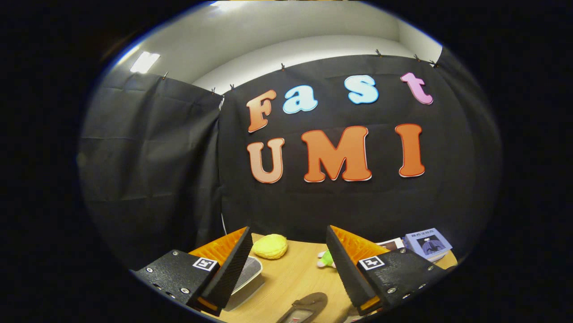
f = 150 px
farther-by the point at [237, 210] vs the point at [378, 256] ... 98.2 cm
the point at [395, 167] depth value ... 59.9 cm
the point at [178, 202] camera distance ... 71.8 cm
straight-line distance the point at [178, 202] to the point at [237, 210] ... 46.7 cm
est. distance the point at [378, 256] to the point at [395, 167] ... 71.0 cm
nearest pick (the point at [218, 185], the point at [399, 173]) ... the point at [399, 173]
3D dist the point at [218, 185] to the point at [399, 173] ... 121.6 cm
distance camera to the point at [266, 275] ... 42.8 cm
